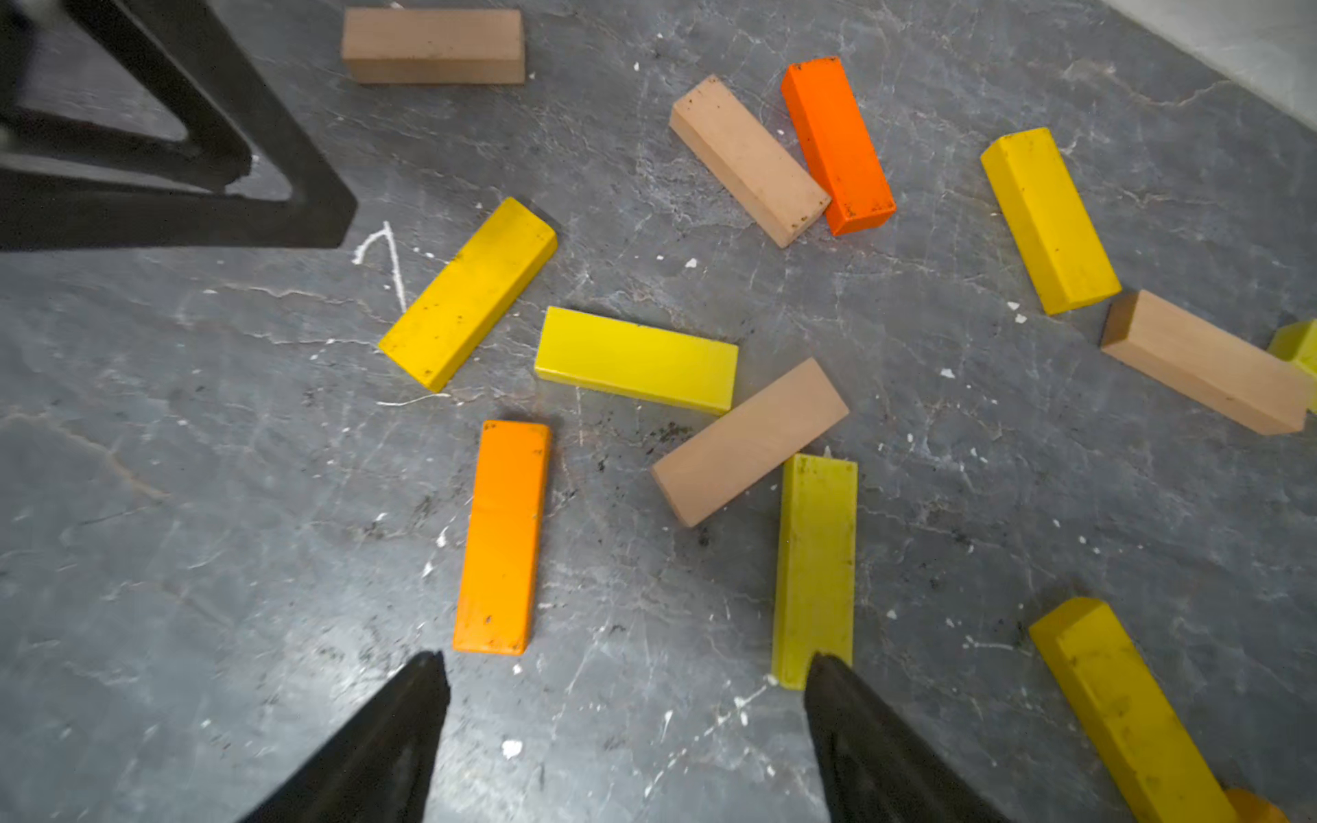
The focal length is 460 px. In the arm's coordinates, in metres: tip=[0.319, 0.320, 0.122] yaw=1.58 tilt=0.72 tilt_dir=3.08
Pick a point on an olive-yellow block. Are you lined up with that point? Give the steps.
Olive-yellow block: at (817, 562)
Spot straight below the gripper: (621, 604)
Offset right in the image: about 0.082 m
Offset up in the image: about 0.017 m
Image right, in the arm's axes = (cos(yaw), sin(yaw)) = (cos(1.58), sin(1.58)) = (-0.009, 1.000)
Image up, in the arm's axes = (-sin(yaw), cos(yaw)) = (-1.000, -0.009)
Move = offset right * image right + offset up * image up = 0.082 * (-0.009, 1.000) + 0.017 * (-1.000, -0.009) = (-0.018, 0.082) m
Target = tip + move = (0.319, 0.320) + (-0.018, 0.082) = (0.301, 0.402) m
Distance to move = sqrt((-0.018)^2 + 0.082^2) = 0.084 m
Lined up (within 0.02 m)? 0.084 >= 0.02, so no
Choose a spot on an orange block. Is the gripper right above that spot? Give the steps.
Orange block: at (503, 539)
Spot straight below the gripper: (621, 604)
Offset right in the image: about -0.050 m
Offset up in the image: about 0.024 m
Image right, in the arm's axes = (cos(yaw), sin(yaw)) = (cos(1.58), sin(1.58)) = (-0.009, 1.000)
Image up, in the arm's axes = (-sin(yaw), cos(yaw)) = (-1.000, -0.009)
Move = offset right * image right + offset up * image up = -0.050 * (-0.009, 1.000) + 0.024 * (-1.000, -0.009) = (-0.024, -0.050) m
Target = tip + move = (0.319, 0.320) + (-0.024, -0.050) = (0.295, 0.270) m
Distance to move = sqrt((-0.024)^2 + (-0.050)^2) = 0.055 m
Lined up (within 0.02 m)? 0.055 >= 0.02, so no
